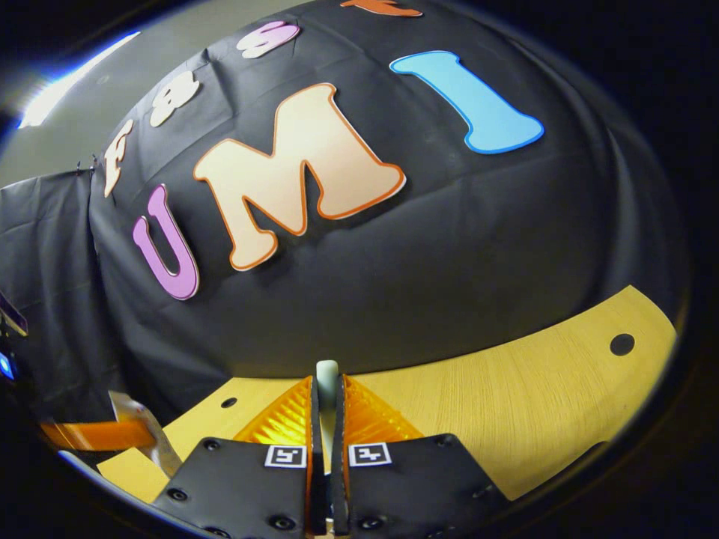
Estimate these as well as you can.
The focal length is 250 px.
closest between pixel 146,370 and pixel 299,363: pixel 299,363
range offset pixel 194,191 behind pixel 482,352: 3 in
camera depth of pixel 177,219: 18 in
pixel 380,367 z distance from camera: 17 in
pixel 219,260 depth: 18 in
